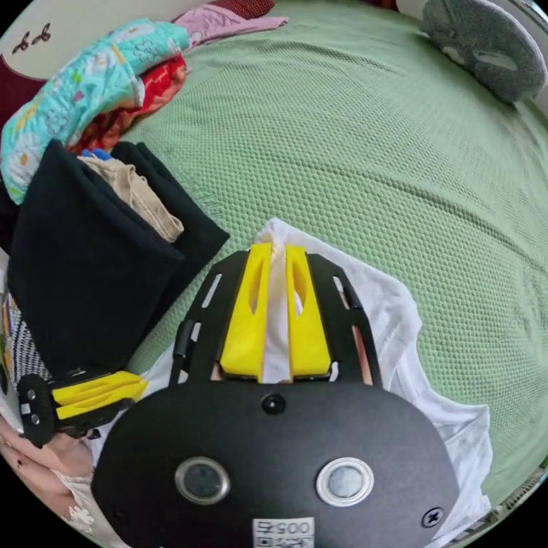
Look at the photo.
viewer distance to the surface at x=112, y=228 - 136mm
extra camera distance the surface at x=292, y=103 compared to the surface at x=418, y=400 - 86mm
camera depth of the surface at x=279, y=224 - 205mm
depth reading for the surface at x=331, y=233 - 198mm
est. distance the surface at x=214, y=209 to the surface at x=279, y=224 - 85mm
camera-to-surface at x=214, y=209 distance - 227mm
